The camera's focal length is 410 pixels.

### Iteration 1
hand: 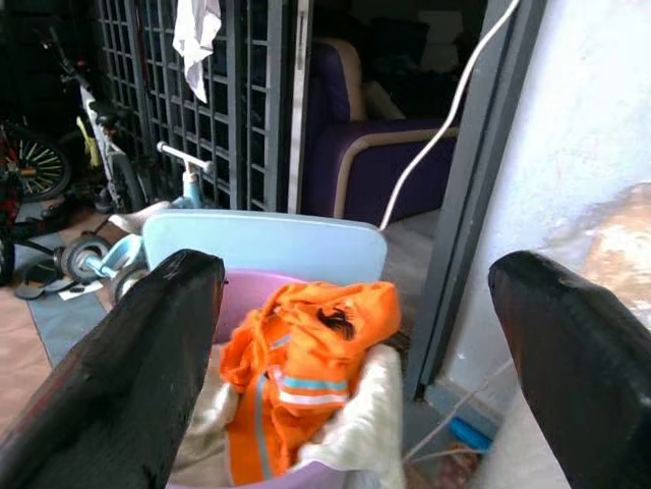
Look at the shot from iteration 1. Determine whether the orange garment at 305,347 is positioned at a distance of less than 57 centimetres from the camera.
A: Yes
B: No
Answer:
A

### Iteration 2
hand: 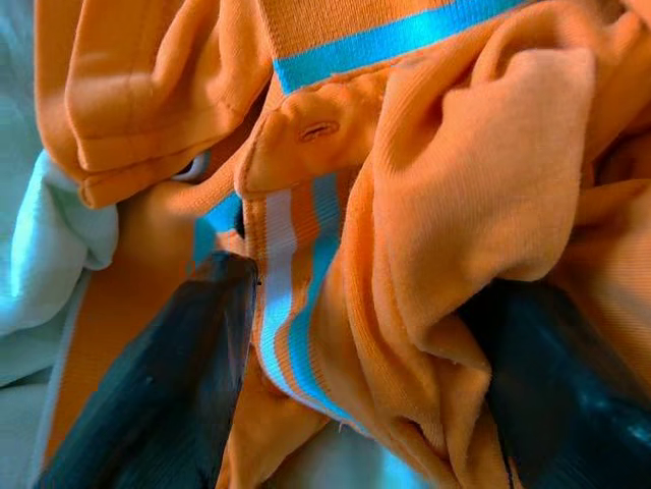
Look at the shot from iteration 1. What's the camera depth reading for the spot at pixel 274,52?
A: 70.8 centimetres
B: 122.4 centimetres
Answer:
B
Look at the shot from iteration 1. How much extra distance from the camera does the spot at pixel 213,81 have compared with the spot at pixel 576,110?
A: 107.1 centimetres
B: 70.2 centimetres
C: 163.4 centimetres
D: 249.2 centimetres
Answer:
B
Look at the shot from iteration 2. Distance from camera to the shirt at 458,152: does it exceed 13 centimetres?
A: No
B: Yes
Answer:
A
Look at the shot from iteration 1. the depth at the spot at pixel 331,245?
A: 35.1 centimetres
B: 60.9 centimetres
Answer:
B
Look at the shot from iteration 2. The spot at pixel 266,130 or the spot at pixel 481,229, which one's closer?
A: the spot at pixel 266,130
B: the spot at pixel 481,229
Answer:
B
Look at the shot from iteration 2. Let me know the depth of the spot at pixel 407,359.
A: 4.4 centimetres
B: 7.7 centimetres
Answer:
B
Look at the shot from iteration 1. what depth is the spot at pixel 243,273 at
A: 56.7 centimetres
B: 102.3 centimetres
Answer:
A
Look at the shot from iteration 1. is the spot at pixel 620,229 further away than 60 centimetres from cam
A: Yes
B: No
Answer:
B
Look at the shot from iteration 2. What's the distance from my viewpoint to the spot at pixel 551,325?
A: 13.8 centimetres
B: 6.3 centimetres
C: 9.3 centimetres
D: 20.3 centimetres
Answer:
B
